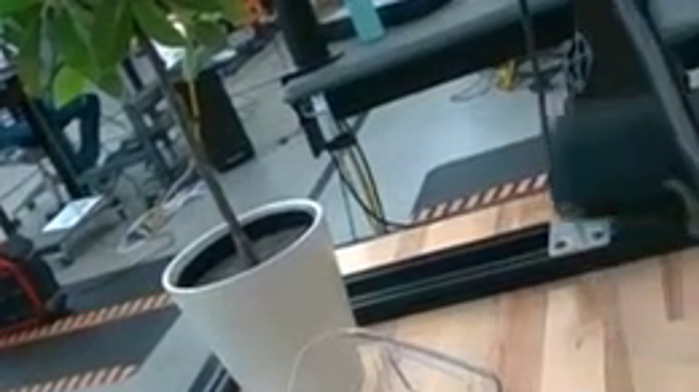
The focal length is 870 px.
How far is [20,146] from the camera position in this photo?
4654 mm

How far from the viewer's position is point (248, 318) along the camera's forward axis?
0.625m

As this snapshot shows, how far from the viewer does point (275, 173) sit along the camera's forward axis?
4.058 meters

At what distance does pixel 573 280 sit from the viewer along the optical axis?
70.1cm

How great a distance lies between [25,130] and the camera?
4497mm

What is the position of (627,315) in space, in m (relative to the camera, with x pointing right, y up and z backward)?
(0.203, -0.088, -0.625)

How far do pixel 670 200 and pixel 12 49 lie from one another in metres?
0.428

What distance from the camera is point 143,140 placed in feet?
15.290

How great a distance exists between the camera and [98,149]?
466.1 centimetres

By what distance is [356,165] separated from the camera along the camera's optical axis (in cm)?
137.9

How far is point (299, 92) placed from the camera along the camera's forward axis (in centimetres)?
110.9

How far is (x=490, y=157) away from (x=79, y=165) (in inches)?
90.04

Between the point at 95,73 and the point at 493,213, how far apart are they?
17.00 inches

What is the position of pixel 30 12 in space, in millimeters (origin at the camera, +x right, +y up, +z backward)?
(-189, 108, -534)

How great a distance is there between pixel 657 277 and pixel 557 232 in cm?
10.5

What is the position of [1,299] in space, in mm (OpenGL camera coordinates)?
(-1465, -441, -3665)
